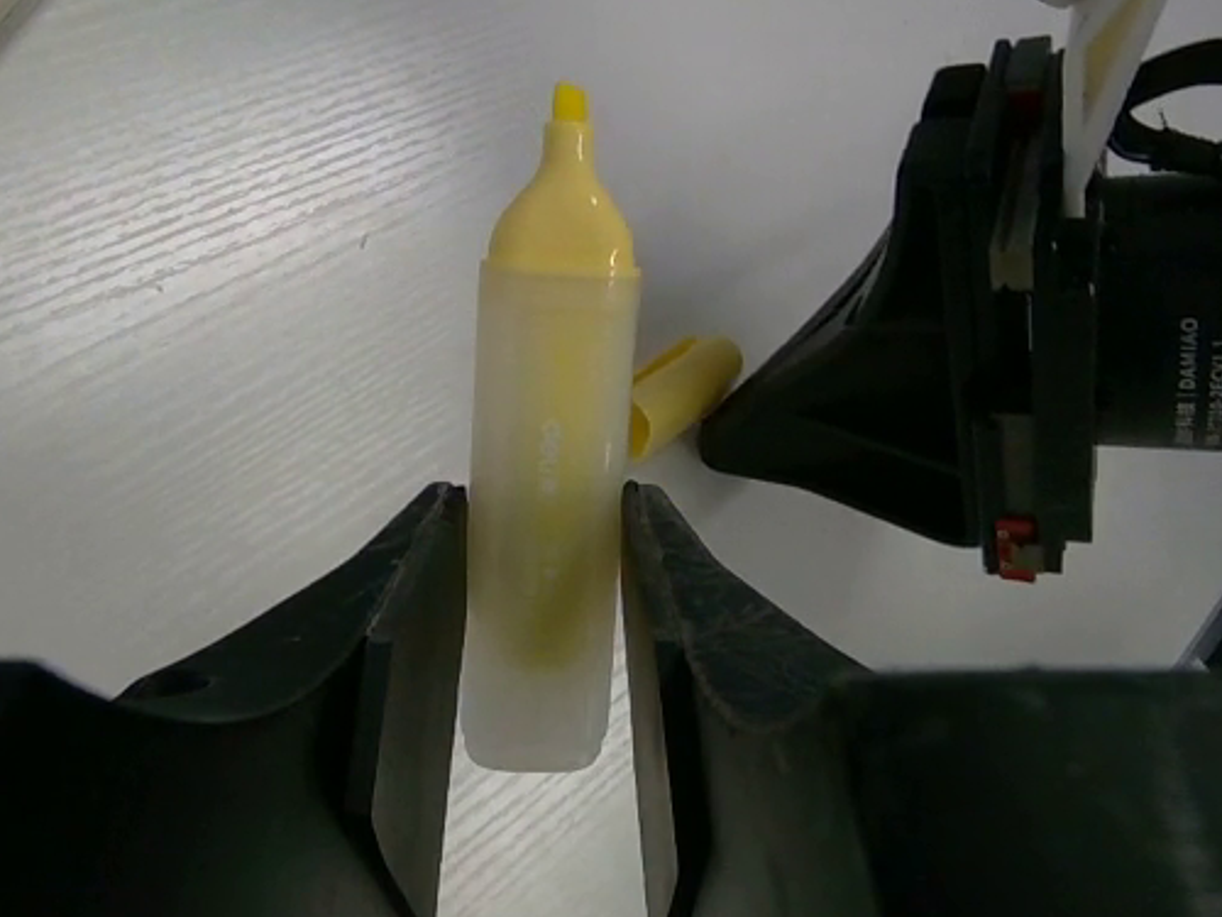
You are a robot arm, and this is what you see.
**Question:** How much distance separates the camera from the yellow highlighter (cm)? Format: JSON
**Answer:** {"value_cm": 13.2}

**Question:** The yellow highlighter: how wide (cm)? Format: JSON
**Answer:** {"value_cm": 2.2}

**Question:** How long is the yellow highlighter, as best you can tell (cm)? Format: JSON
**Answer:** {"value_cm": 10.3}

